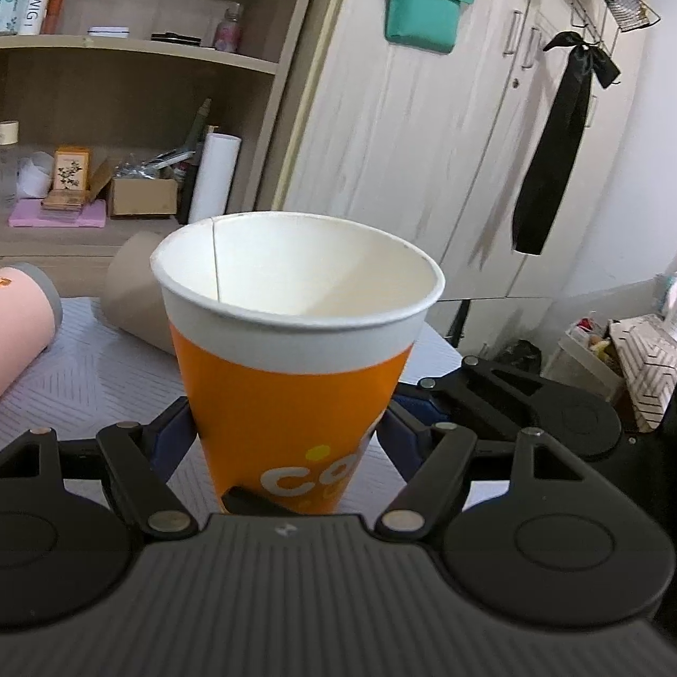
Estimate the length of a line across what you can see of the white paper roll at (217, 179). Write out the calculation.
True size ~ 5.6 cm
Edges: (197, 175), (230, 183)
Size in pixels = sqrt((230 - 197)**2 + (183 - 175)**2) = 34 px
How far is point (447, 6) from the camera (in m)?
0.41
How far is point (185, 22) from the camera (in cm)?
60.7
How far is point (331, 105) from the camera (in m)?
0.50
